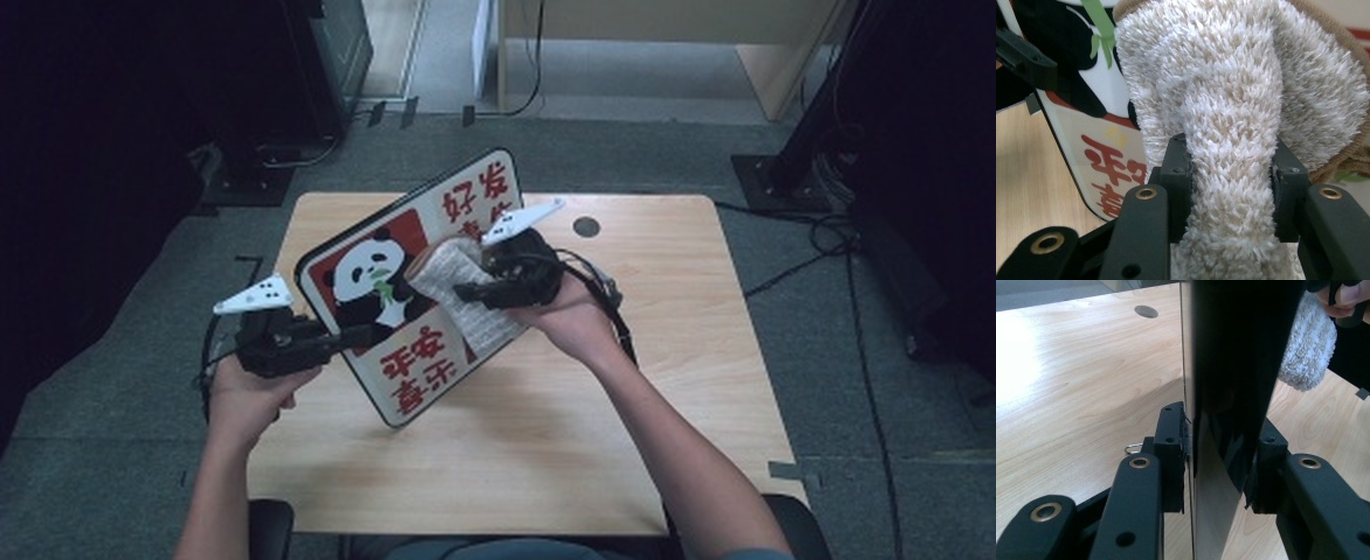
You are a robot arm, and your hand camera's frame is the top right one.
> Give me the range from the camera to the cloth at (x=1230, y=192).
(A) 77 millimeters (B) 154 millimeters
(A) 77 millimeters
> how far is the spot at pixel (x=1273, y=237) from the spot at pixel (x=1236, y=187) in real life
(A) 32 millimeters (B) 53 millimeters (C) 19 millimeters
(C) 19 millimeters
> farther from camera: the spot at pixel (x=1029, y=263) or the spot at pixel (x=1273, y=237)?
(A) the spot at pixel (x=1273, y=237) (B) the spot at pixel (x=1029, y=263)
(A) the spot at pixel (x=1273, y=237)
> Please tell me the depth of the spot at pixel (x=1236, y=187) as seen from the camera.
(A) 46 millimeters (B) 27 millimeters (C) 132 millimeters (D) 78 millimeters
(D) 78 millimeters
